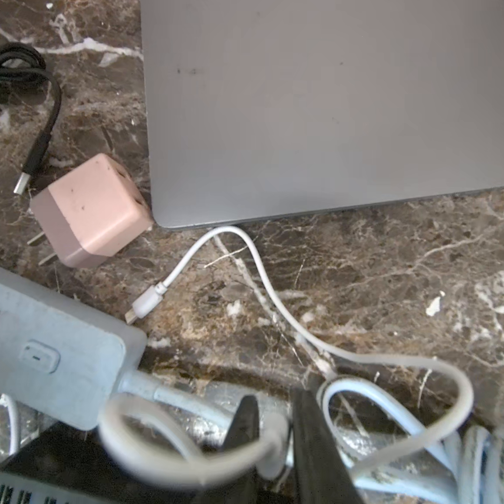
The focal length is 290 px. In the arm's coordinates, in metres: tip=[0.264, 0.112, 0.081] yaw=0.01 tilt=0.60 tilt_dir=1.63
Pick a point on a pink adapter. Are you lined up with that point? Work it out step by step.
Pink adapter: pixel (92, 213)
Going straight down, the gripper lands at: (279, 408)
Gap right in the picture ≈ -0.097 m
Gap up in the picture ≈ 0.069 m
Picture right, in the arm's axes = (cos(yaw), sin(yaw)) = (cos(0.01), sin(0.01)) = (1.000, 0.010)
Picture up, in the arm's axes = (-sin(yaw), cos(yaw)) = (-0.010, 1.000)
Move = gap right · picture right + gap up · picture up = -0.097 · (1.000, 0.010) + 0.069 · (-0.010, 1.000) = (-0.098, 0.068) m
Target = tip + move = (0.264, 0.112) + (-0.098, 0.068) = (0.166, 0.180) m
Length of the move = √((-0.098)² + 0.068²) = 0.119 m
Lined up (within 0.02 m)? 0.119 ≥ 0.02, so no
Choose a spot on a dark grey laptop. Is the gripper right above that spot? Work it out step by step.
Dark grey laptop: pixel (329, 96)
Going straight down, the gripper lands at: (279, 408)
Gap right in the picture ≈ 0.025 m
Gap up in the picture ≈ 0.136 m
Picture right, in the arm's axes = (cos(yaw), sin(yaw)) = (cos(0.01), sin(0.01)) = (1.000, 0.010)
Picture up, in the arm's axes = (-sin(yaw), cos(yaw)) = (-0.010, 1.000)
Move = gap right · picture right + gap up · picture up = 0.025 · (1.000, 0.010) + 0.136 · (-0.010, 1.000) = (0.024, 0.136) m
Target = tip + move = (0.264, 0.112) + (0.024, 0.136) = (0.288, 0.248) m
Length of the move = √(0.024² + 0.136²) = 0.138 m
Lined up (within 0.02 m)? 0.138 ≥ 0.02, so no
